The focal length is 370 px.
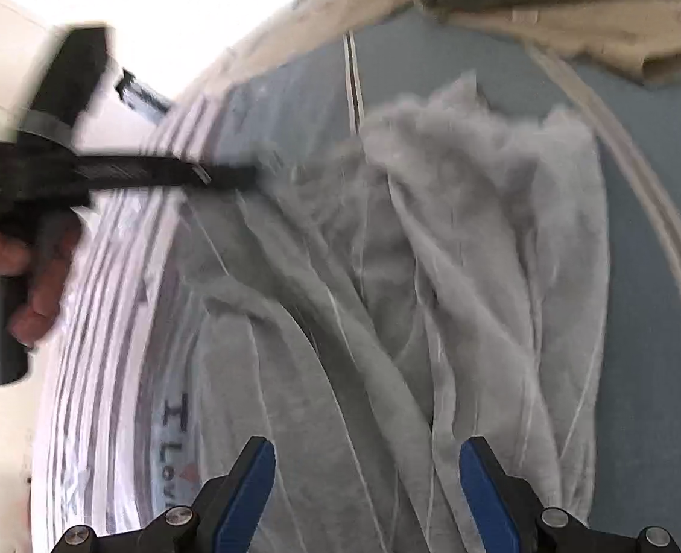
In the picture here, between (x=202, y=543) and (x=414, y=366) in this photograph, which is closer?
(x=202, y=543)

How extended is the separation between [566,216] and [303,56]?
21.36 inches

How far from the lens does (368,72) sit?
1.318 feet

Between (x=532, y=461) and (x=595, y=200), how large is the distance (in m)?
0.141

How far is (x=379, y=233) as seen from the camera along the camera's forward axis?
23.7 cm

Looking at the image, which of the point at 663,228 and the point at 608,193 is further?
the point at 608,193

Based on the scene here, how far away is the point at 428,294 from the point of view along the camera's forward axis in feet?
0.642

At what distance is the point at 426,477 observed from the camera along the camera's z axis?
147 millimetres

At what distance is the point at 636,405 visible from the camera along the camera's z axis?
0.120 meters

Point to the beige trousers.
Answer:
(666, 13)

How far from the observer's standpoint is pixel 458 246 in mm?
198

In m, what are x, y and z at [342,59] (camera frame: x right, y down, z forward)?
(-0.002, -0.304, 0.462)

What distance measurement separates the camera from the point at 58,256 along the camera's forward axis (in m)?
0.161

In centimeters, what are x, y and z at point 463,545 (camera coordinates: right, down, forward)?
(5.1, 11.1, 12.3)

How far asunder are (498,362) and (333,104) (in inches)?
13.50

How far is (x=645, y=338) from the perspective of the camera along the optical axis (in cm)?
13.0

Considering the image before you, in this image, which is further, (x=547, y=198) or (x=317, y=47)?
(x=317, y=47)
